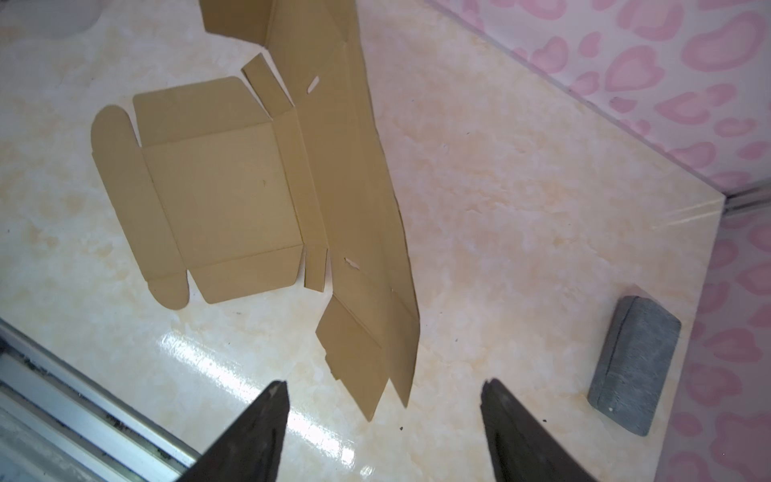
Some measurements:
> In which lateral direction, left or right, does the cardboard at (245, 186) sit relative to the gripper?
left
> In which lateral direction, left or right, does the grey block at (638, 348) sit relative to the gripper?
right
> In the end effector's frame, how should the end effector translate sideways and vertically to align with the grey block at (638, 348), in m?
right: 0.343 m, down: 0.192 m
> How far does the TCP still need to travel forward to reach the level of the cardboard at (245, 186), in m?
0.249 m
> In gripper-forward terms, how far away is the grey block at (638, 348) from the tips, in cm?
19.5 cm
